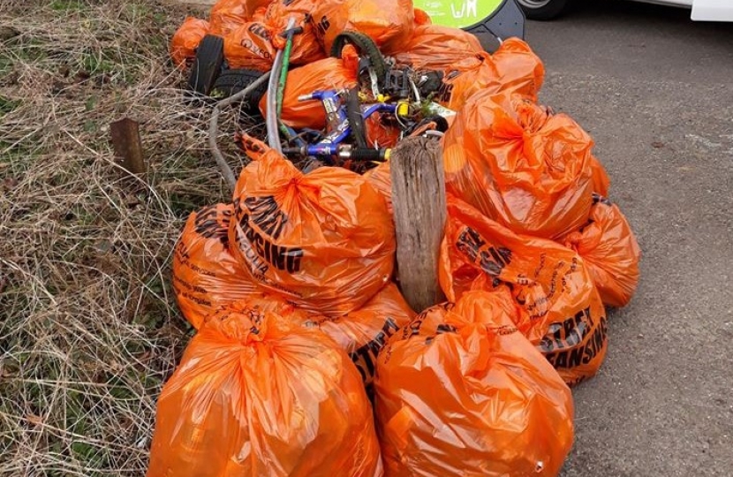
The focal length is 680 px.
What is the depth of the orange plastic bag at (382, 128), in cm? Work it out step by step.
Edge pixels: (382, 113), (382, 147)
Real size ≈ 18.0 cm
Apparent size = 147 - 113 = 34 px
Depth = focal length × real size / apparent size = 680 × 18.0 / 34 = 360.0 cm
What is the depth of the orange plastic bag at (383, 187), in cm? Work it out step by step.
Edge pixels: (363, 173), (392, 214)
Real size ≈ 21.3 cm
Apparent size = √((392 - 363)² + (214 - 173)²) = 50 px
Depth = focal length × real size / apparent size = 680 × 21.3 / 50 = 289.7 cm
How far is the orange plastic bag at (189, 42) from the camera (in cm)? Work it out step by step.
Edge pixels: (201, 18), (176, 65)
Real size ≈ 35.8 cm
Apparent size = √((201 - 176)² + (65 - 18)²) = 53 px
Depth = focal length × real size / apparent size = 680 × 35.8 / 53 = 459.3 cm
